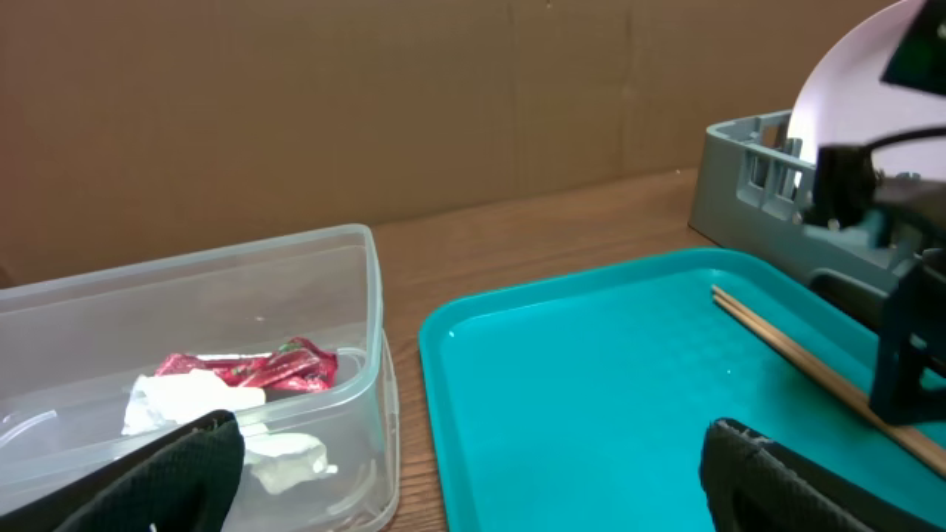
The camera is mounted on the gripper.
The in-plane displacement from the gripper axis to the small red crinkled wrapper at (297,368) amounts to 121 mm to the left and 135 mm down.
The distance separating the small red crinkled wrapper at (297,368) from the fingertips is 266 mm.
